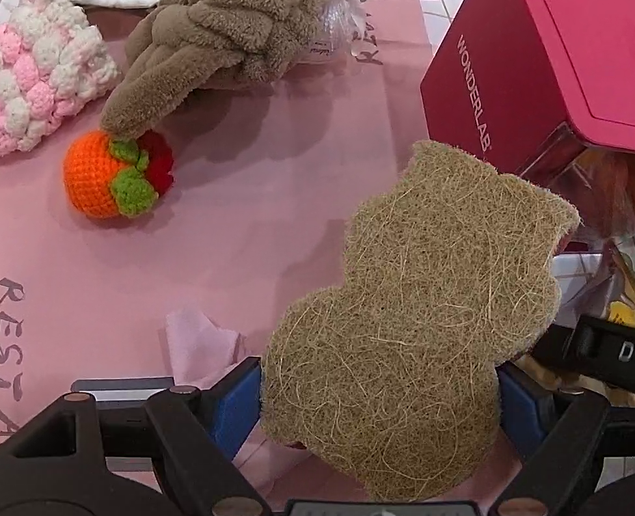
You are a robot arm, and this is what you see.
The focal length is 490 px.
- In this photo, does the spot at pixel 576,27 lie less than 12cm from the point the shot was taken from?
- no
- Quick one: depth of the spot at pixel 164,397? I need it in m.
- approx. 0.101m
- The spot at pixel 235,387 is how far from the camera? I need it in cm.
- approx. 12.1cm
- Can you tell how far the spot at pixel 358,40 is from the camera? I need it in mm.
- approx. 283mm
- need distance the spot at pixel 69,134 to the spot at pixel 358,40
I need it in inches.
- approx. 7.2in
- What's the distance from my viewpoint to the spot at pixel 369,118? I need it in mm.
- approx. 264mm
